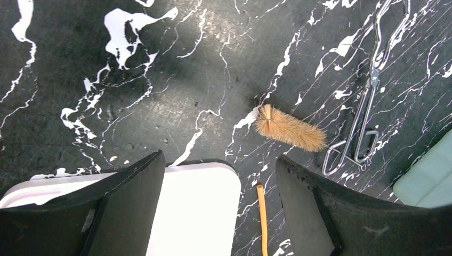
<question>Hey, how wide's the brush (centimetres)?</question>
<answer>2.4 centimetres</answer>
